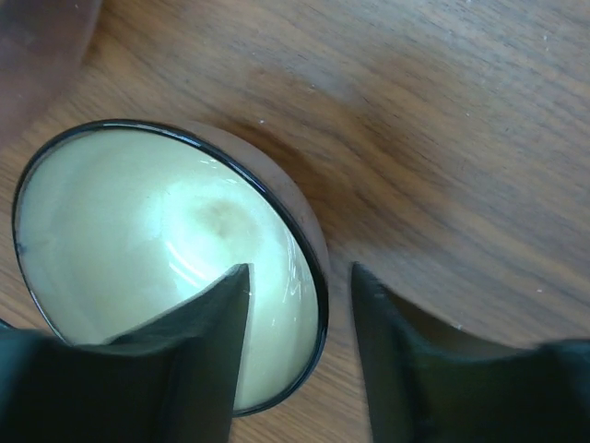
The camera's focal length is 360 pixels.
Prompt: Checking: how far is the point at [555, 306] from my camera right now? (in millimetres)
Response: 169 mm

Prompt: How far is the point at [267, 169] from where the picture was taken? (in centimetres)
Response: 11.9 cm

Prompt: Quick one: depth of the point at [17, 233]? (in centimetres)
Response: 14.3 cm

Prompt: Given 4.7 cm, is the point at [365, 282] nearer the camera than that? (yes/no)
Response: no

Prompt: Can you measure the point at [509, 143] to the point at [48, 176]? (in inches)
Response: 7.0 in

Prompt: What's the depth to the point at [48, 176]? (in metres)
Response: 0.131 m

